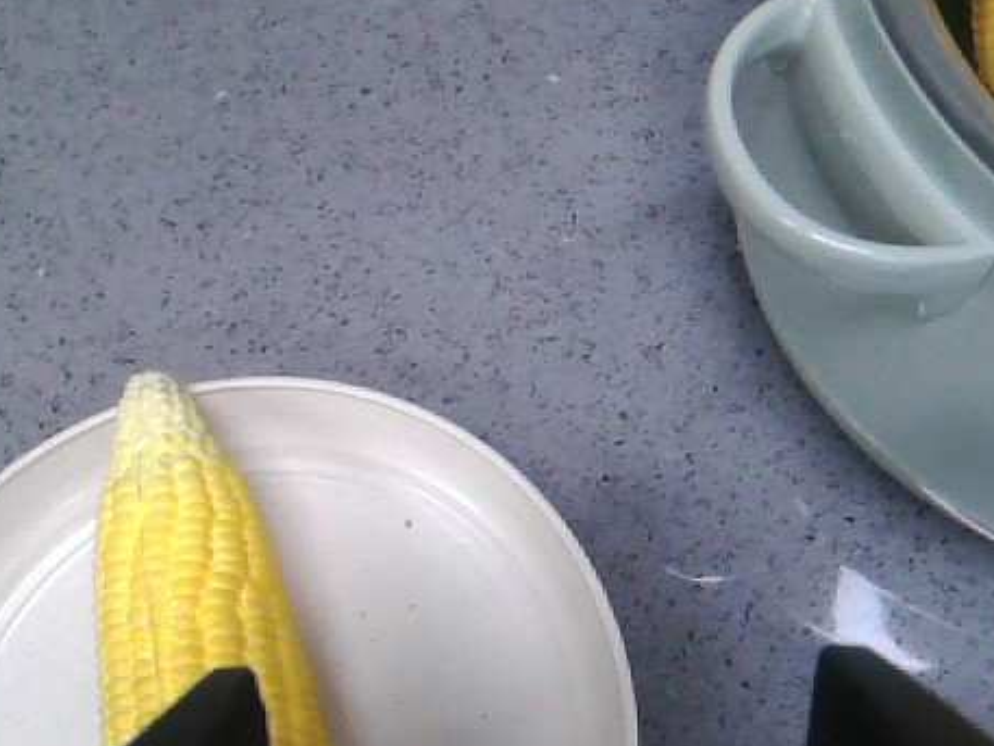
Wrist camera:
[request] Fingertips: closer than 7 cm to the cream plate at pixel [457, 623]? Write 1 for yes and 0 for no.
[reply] 0
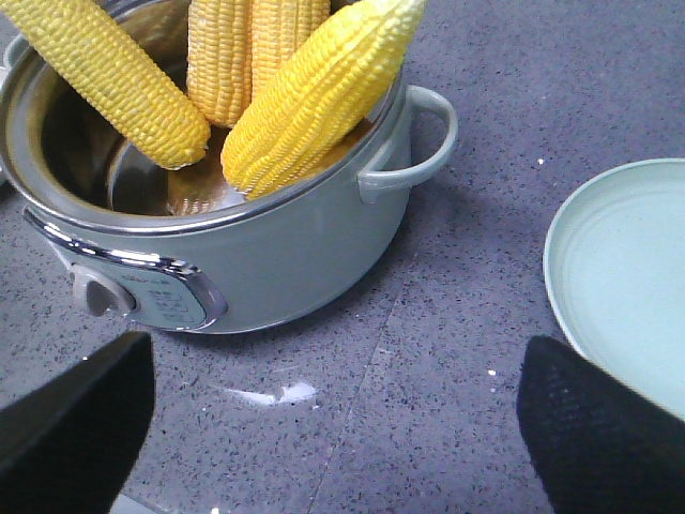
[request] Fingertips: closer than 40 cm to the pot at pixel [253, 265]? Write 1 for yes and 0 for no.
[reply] 1
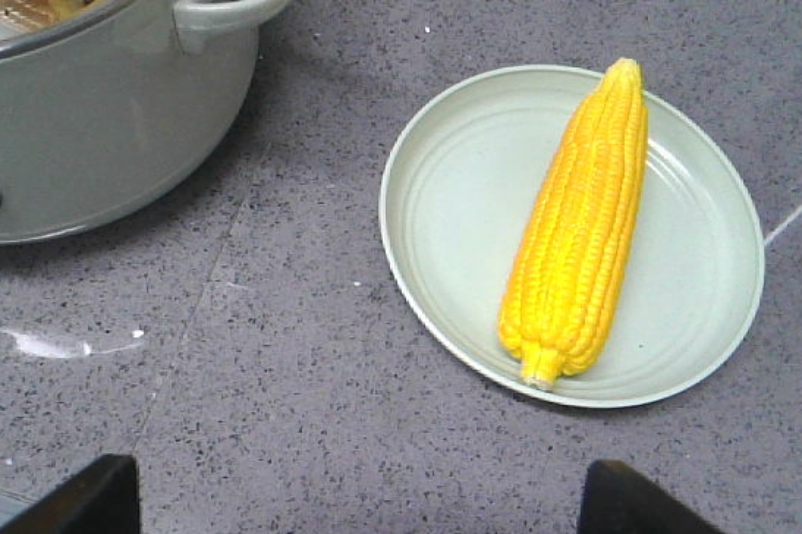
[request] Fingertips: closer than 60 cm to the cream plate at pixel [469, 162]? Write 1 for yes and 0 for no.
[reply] 1
